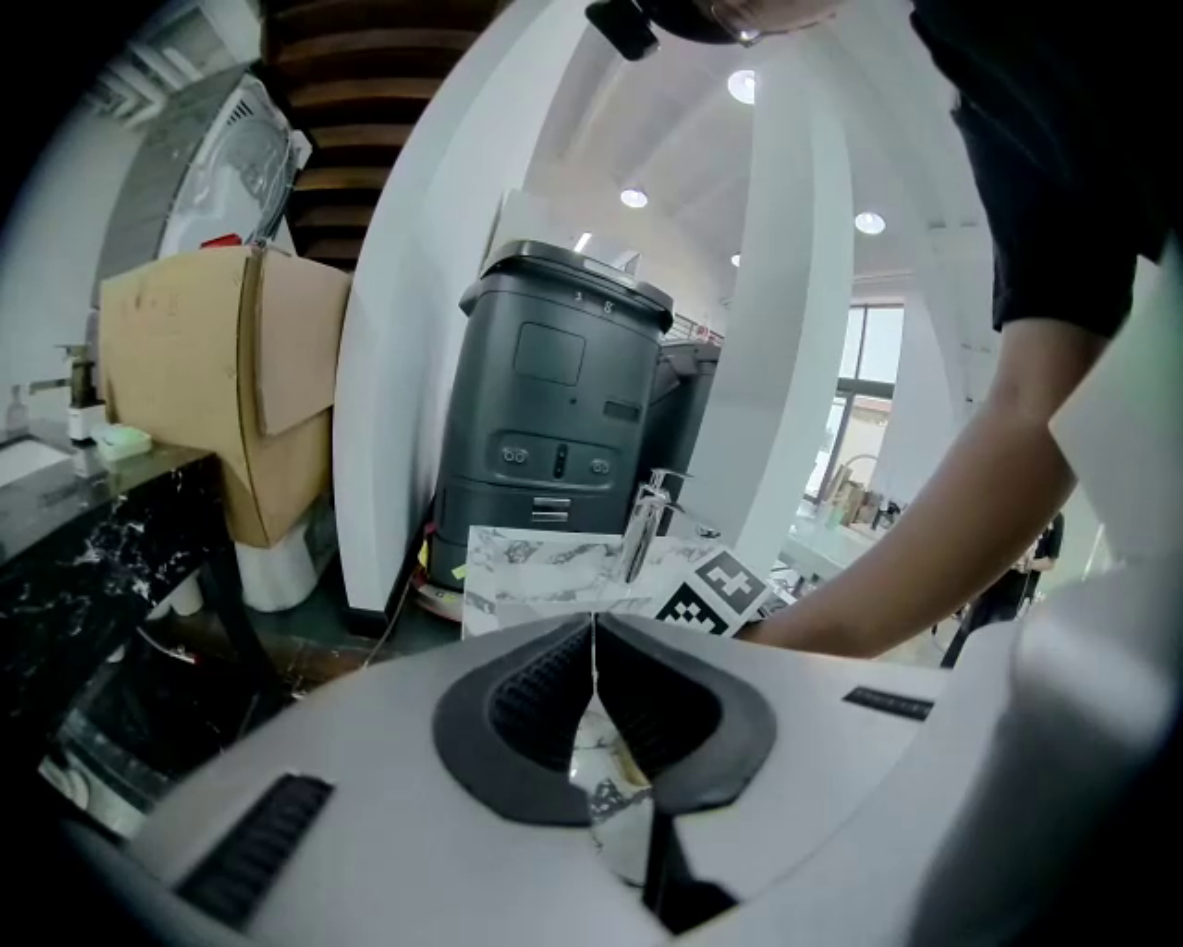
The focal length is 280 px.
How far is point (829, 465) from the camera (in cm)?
440.7
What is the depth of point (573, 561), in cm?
40.8
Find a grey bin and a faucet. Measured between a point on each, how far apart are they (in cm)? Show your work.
Grey bin: at (548, 409), depth ~ 65.1 cm
Faucet: at (651, 504), depth ~ 36.2 cm
Gap in the image plane ~ 26.8 cm
Depth gap = 65.1 - 36.2 = 28.9 cm
Straight-line distance = sqrt(gap in the image plane**2 + depth gap**2) = sqrt(26.8**2 + 28.9**2) = 39.4 cm
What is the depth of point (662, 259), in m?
3.93
